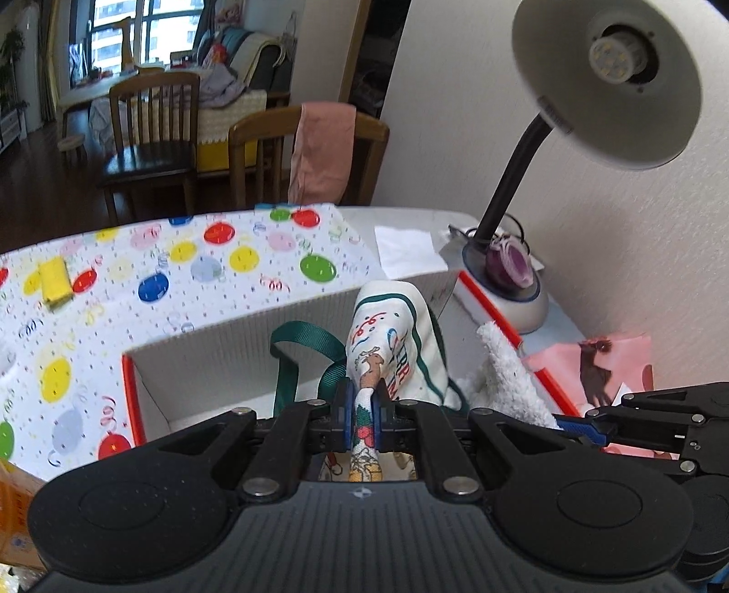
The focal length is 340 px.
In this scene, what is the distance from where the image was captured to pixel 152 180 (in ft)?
3.583

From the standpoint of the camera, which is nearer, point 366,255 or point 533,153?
point 533,153

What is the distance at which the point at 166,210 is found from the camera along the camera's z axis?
4.877 ft

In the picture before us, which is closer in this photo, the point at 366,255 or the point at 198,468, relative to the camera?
the point at 198,468

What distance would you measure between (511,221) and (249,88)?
145.9 centimetres

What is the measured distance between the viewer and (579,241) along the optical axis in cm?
46.2

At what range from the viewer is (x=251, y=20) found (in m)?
2.174

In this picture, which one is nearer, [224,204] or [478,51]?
[478,51]

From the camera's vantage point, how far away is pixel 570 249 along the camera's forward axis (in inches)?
18.97

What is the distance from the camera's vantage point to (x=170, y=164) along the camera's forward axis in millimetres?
1130

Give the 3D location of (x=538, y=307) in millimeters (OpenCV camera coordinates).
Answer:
(238, 6, 412)

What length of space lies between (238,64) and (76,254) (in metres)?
1.839

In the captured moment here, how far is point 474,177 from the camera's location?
0.644 m

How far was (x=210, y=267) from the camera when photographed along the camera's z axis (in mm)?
374

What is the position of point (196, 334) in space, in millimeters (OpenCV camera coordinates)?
(-102, 20, 195)

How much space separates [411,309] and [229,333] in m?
0.121

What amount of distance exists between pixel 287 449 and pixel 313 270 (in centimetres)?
34.7
